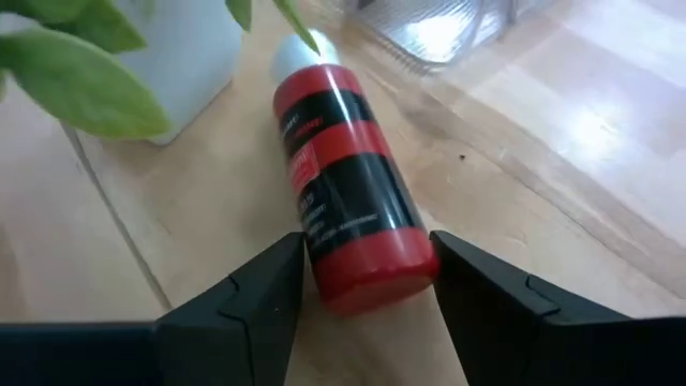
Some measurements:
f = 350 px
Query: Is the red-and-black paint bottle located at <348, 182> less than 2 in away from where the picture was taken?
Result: nope
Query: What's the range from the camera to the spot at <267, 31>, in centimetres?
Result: 17.9 cm
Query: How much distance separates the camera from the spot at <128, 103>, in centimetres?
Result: 6.1 cm
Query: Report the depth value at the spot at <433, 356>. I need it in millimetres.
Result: 102 mm
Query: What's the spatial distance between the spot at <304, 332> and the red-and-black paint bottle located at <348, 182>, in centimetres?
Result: 4.8 cm
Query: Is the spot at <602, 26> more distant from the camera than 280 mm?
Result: nope
